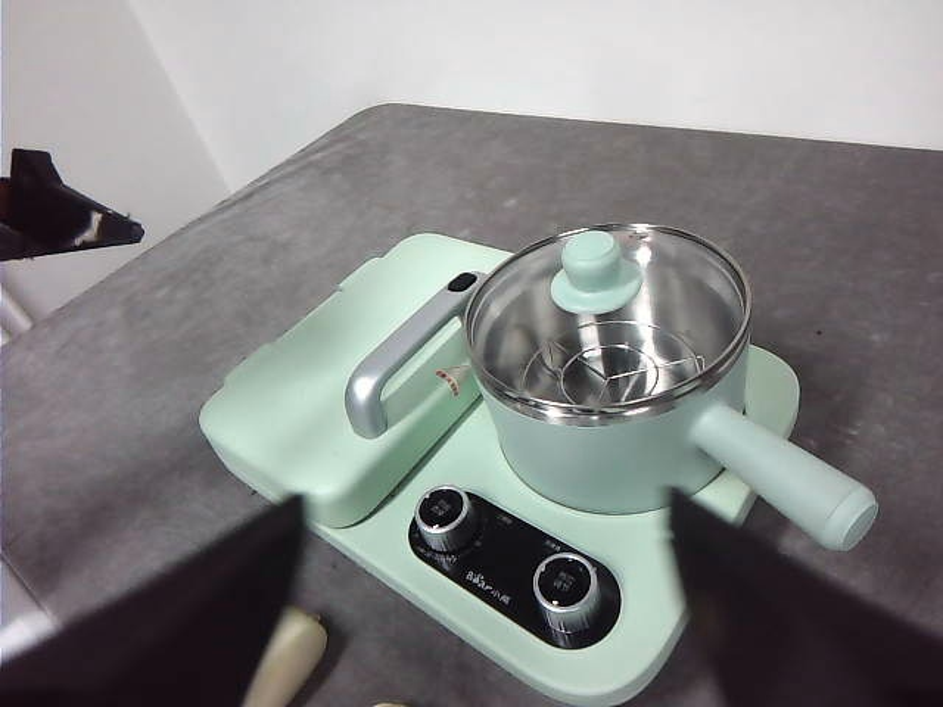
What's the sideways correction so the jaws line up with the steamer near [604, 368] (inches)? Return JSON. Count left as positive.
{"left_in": -2.8}

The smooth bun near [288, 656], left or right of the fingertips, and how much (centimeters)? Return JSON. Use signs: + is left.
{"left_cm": 11.3}

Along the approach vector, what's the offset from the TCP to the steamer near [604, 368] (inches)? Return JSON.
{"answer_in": 10.0}

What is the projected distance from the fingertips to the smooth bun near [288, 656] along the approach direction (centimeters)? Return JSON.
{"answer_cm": 19.1}

